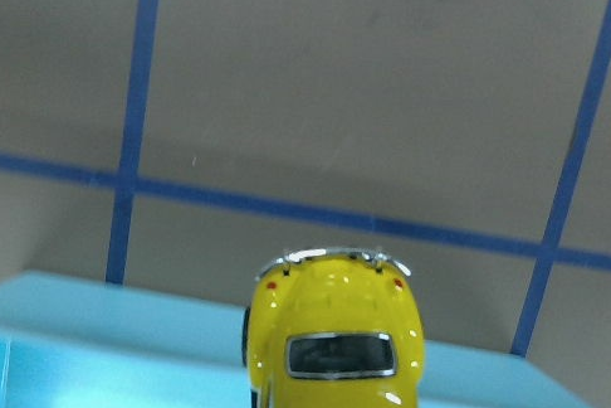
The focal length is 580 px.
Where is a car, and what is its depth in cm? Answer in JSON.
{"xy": [335, 349], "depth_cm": 14.4}
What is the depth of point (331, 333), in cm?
14.5
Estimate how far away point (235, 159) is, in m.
0.316
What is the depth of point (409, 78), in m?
0.310
